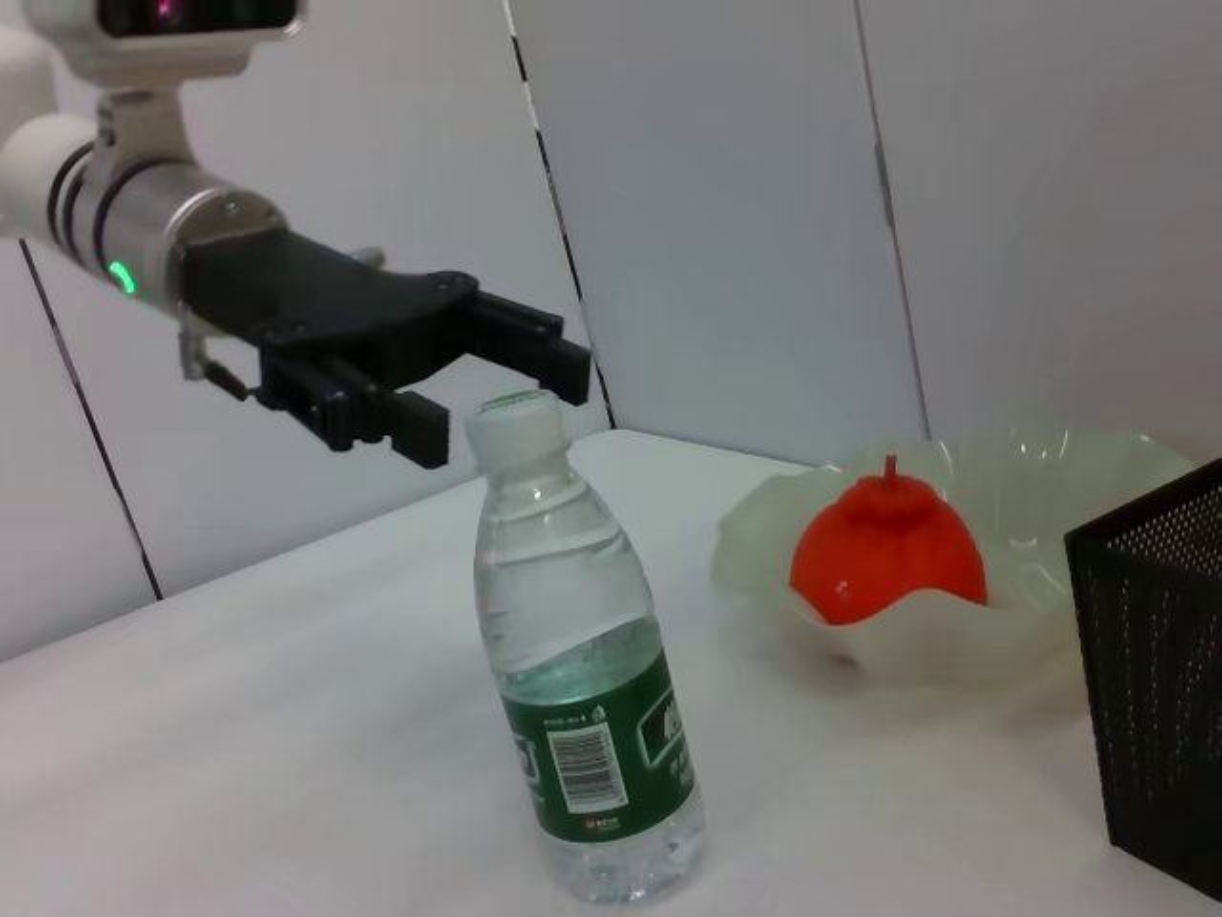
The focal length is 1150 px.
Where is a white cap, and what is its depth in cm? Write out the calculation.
Position in the image: (516, 430)
Edge pixels: (470, 444), (560, 414)
Span in pixels = √((560 - 470)² + (444 - 414)²) = 95 px
True span ≈ 3.2 cm
Depth = focal length × true span / span in pixels = 1150 × 3.2 / 95 = 38.7 cm
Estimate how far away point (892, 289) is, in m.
0.677
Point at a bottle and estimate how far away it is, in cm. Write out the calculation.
Position in the image: (569, 631)
Edge pixels: (493, 669), (657, 626)
Span in pixels = √((657 - 493)² + (669 - 626)²) = 170 px
True span ≈ 5.8 cm
Depth = focal length × true span / span in pixels = 1150 × 5.8 / 170 = 39.2 cm
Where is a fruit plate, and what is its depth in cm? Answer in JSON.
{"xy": [1024, 486], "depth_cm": 59.8}
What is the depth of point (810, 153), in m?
0.695
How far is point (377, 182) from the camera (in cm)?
92.2
